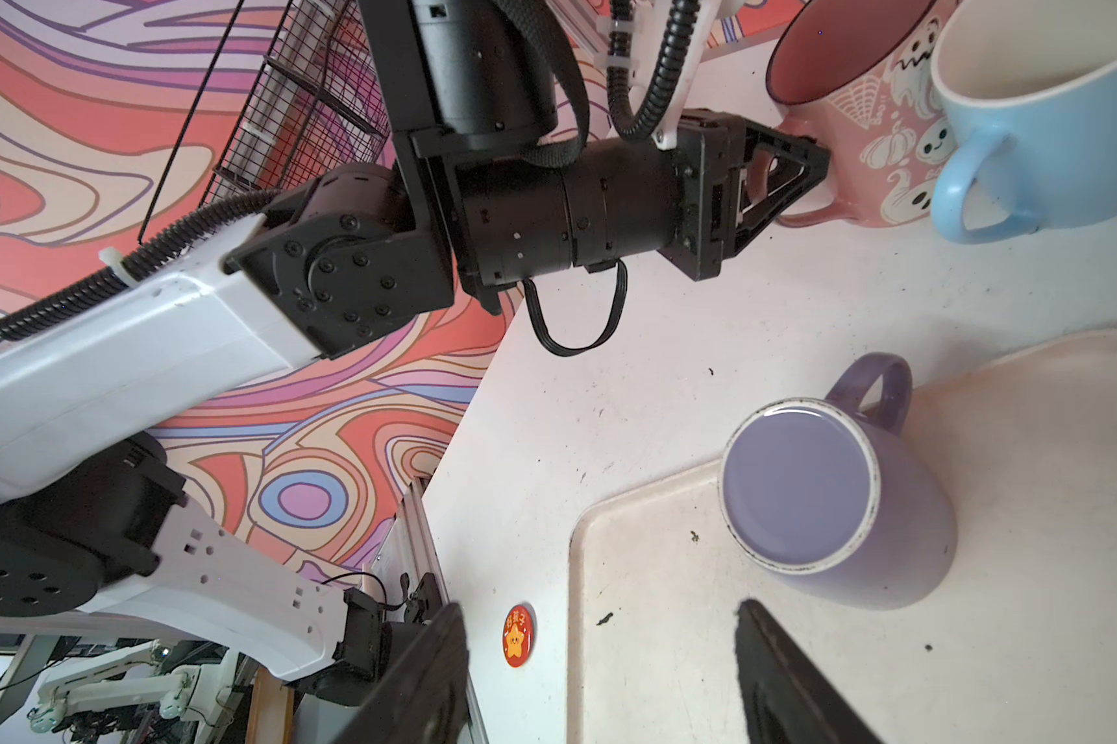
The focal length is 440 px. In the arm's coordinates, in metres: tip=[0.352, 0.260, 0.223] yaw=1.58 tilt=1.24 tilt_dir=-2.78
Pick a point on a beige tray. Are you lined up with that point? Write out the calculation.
Beige tray: pixel (1066, 654)
Going straight down, the gripper lands at: (885, 667)
Offset right in the picture: about 0.068 m
Offset up in the picture: about 0.000 m
Picture right, in the arm's axes = (cos(yaw), sin(yaw)) = (cos(1.58), sin(1.58)) = (-0.009, 1.000)
Picture up, in the arm's axes = (-sin(yaw), cos(yaw)) = (-1.000, -0.009)
Move = offset right * picture right + offset up * picture up = 0.068 * (-0.009, 1.000) + 0.000 * (-1.000, -0.009) = (-0.001, 0.068) m
Goal = tip + move = (0.352, 0.260) + (-0.001, 0.068) = (0.351, 0.328) m
Length of the move = sqrt((-0.001)^2 + 0.068^2) = 0.068 m
Lined up (within 0.02 m)? 0.068 >= 0.02, so no
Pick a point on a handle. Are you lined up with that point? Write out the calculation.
Handle: pixel (875, 368)
Going straight down, the gripper lands at: (885, 667)
Offset right in the picture: about 0.054 m (measured in the arm's xy plane; from this camera angle, the point appears left of the landing spot)
Offset up in the picture: about 0.110 m
Picture right, in the arm's axes = (cos(yaw), sin(yaw)) = (cos(1.58), sin(1.58)) = (-0.009, 1.000)
Picture up, in the arm's axes = (-sin(yaw), cos(yaw)) = (-1.000, -0.009)
Move = offset right * picture right + offset up * picture up = 0.054 * (-0.009, 1.000) + 0.110 * (-1.000, -0.009) = (-0.110, 0.053) m
Goal = tip + move = (0.352, 0.260) + (-0.110, 0.053) = (0.242, 0.313) m
Length of the move = sqrt((-0.110)^2 + 0.053^2) = 0.122 m
Lined up (within 0.02 m)? 0.122 >= 0.02, so no
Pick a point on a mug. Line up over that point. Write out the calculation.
Mug: pixel (1087, 157)
Going straight down, the gripper lands at: (885, 667)
Offset right in the picture: about 0.152 m
Offset up in the picture: about 0.155 m
Picture right, in the arm's axes = (cos(yaw), sin(yaw)) = (cos(1.58), sin(1.58)) = (-0.009, 1.000)
Picture up, in the arm's axes = (-sin(yaw), cos(yaw)) = (-1.000, -0.009)
Move = offset right * picture right + offset up * picture up = 0.152 * (-0.009, 1.000) + 0.155 * (-1.000, -0.009) = (-0.156, 0.151) m
Goal = tip + move = (0.352, 0.260) + (-0.156, 0.151) = (0.196, 0.411) m
Length of the move = sqrt((-0.156)^2 + 0.151^2) = 0.217 m
Lined up before the move (within 0.02 m)? 0.217 >= 0.02, so no
